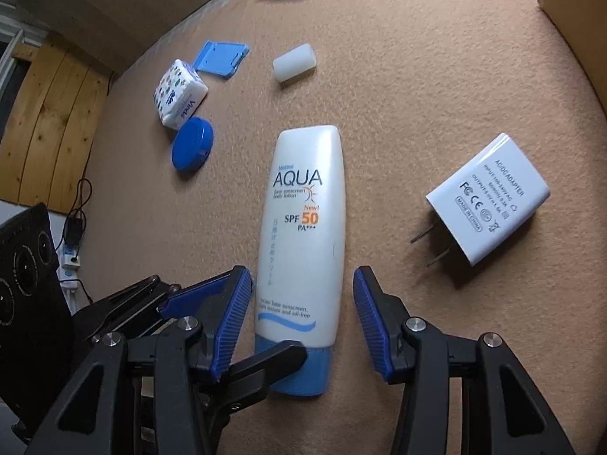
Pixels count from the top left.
If the charger were moved to the other side of the sunscreen tube, which way would it travel in the picture, left or right?
Left.
If a person looks straight into the lens, is the sunscreen tube on their right side relative to the charger?
Yes.
Suppose a radar at the camera lens pinged once. Would the echo off the sunscreen tube arrive before the echo off the charger?
No.
If someone wrongly assumed the charger and the sunscreen tube were equally far from the camera, would they overestimate or underestimate how big the charger is compared with the sunscreen tube?
Overestimate.
